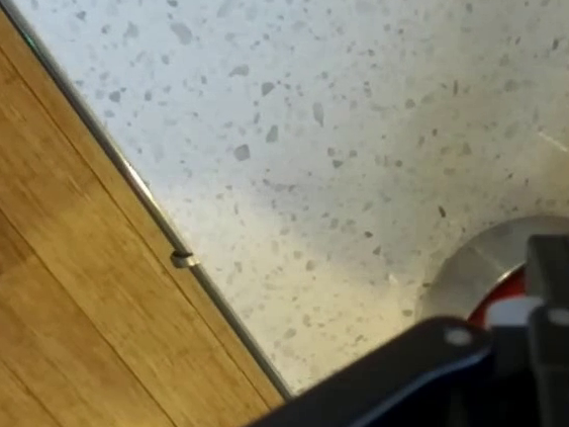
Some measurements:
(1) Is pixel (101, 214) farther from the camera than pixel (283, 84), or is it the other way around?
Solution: Pixel (101, 214)
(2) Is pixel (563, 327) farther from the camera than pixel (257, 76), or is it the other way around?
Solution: Pixel (257, 76)
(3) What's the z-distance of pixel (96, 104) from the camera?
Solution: 8.8 in
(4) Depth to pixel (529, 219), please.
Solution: 9.4 in
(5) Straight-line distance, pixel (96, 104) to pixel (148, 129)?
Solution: 0.6 in
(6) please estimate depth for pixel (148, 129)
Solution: 8.9 in
